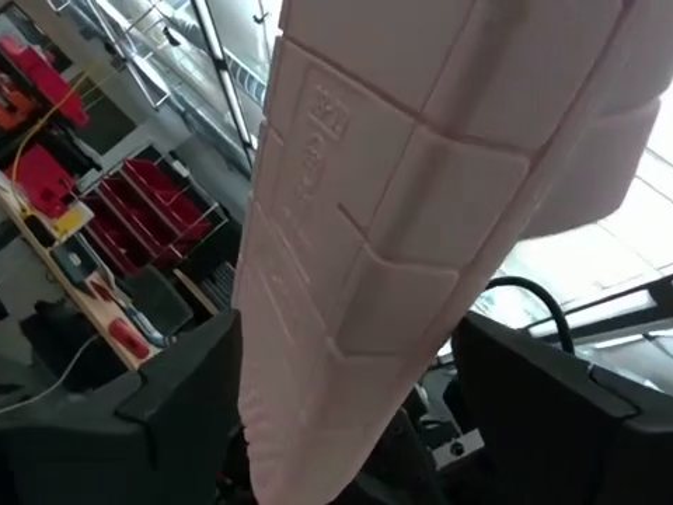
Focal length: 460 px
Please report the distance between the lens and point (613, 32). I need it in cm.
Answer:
Depth: 6.9 cm.
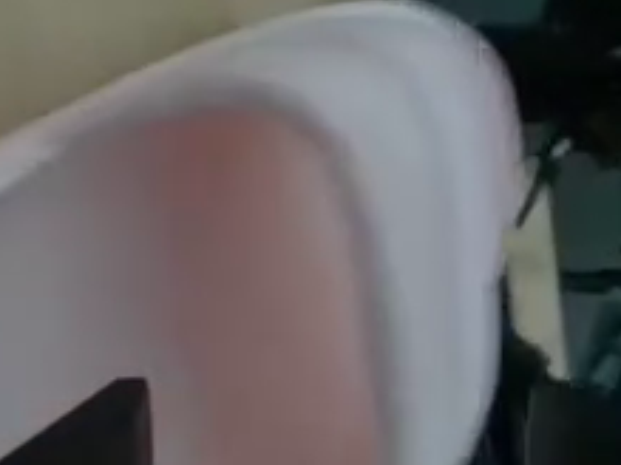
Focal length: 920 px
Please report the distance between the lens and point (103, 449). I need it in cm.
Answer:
Depth: 8.3 cm.
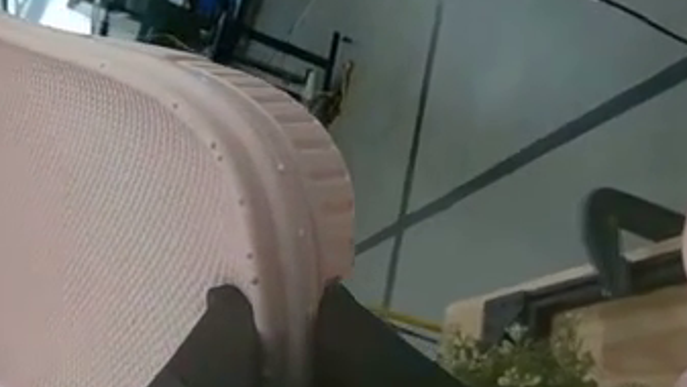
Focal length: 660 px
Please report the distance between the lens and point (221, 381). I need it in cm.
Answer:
Depth: 7.0 cm.
